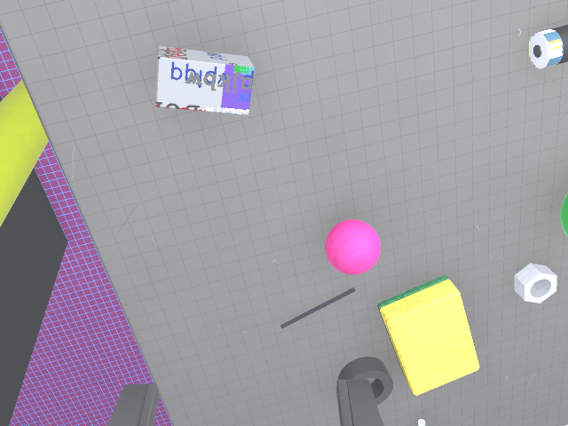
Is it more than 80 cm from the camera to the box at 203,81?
no
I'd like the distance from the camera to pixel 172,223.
roughly 42 cm
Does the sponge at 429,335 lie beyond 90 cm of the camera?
no
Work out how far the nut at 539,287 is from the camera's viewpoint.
roughly 52 cm
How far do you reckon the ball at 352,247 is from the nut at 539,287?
roughly 22 cm
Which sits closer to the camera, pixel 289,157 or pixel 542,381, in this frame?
pixel 289,157
